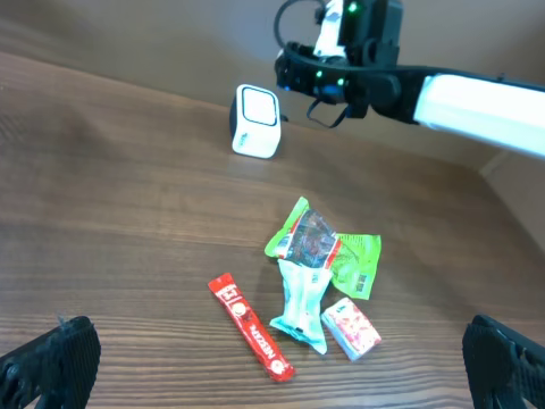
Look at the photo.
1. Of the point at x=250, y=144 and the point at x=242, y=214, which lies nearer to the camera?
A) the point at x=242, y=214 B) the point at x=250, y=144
A) the point at x=242, y=214
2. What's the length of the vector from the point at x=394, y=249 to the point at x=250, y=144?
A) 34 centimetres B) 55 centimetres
A) 34 centimetres
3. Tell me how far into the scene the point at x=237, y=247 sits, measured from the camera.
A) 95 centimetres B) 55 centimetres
B) 55 centimetres
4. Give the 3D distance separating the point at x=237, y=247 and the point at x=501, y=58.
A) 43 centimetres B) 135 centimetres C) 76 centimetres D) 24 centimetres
C) 76 centimetres
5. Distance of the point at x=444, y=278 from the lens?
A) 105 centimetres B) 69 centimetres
B) 69 centimetres
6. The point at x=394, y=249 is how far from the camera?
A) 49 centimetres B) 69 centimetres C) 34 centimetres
B) 69 centimetres
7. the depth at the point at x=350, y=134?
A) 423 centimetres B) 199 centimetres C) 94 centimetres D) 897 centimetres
C) 94 centimetres
